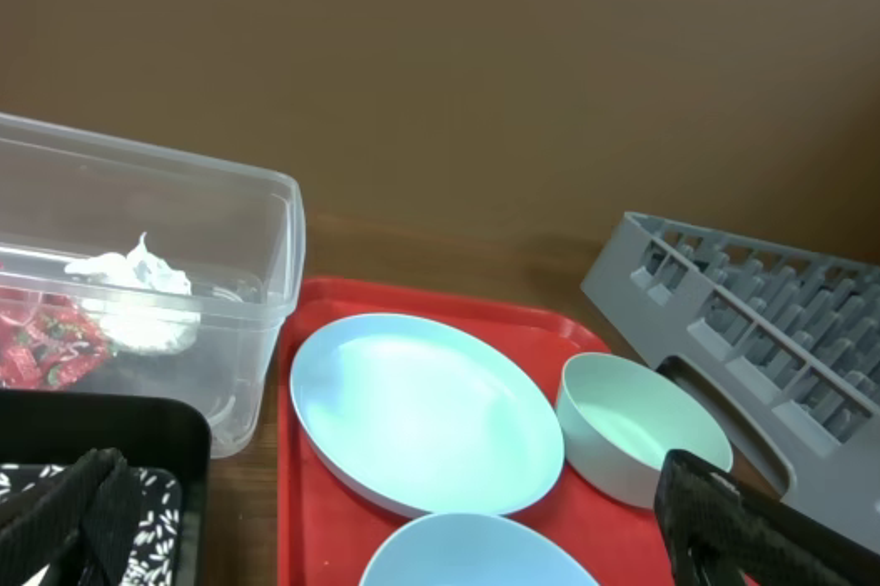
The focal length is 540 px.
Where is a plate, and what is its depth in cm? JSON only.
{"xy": [428, 419], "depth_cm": 36.8}
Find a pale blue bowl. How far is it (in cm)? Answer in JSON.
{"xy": [455, 550], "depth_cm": 25.2}
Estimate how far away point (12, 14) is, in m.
0.471
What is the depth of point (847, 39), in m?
0.626
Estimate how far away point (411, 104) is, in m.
0.576
